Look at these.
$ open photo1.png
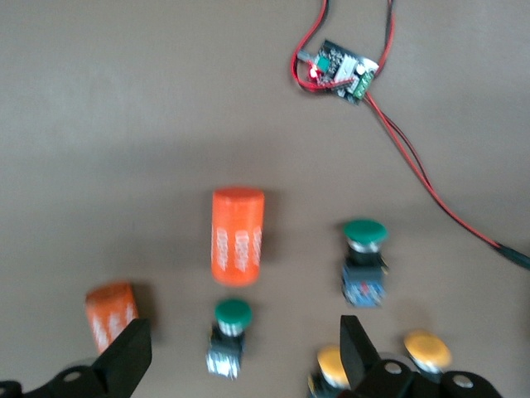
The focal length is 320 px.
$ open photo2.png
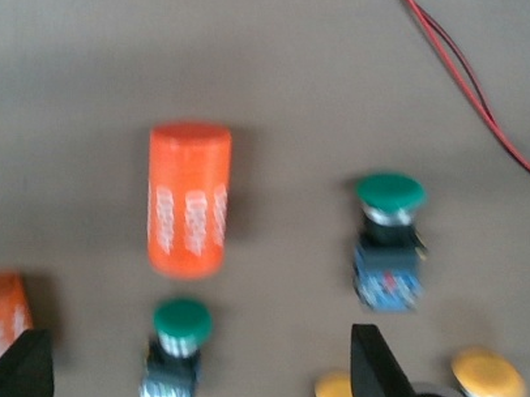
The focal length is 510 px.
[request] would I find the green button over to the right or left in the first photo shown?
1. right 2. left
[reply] 1
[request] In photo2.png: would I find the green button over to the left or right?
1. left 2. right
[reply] 2
